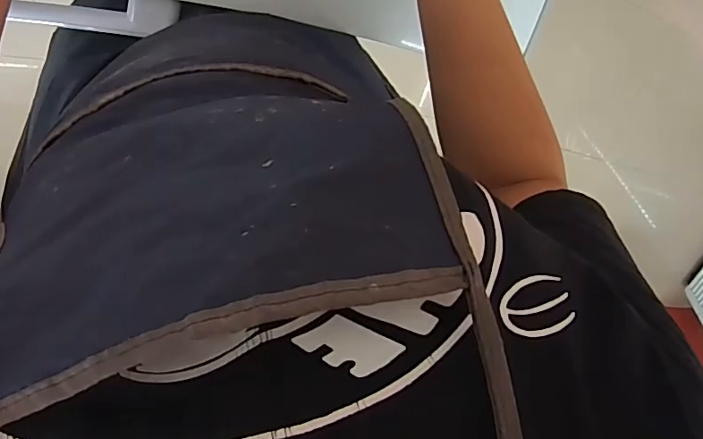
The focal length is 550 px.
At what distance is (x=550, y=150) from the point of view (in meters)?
0.448

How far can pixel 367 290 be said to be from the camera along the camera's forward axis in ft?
0.544

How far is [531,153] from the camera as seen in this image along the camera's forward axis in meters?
0.444

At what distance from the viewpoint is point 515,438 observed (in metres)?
0.164

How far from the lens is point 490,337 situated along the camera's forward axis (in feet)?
0.585

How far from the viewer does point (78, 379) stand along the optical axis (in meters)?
0.147

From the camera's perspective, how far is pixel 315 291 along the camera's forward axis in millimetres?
160

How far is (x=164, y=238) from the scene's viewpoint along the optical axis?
0.186 meters

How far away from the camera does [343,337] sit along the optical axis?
0.613 feet
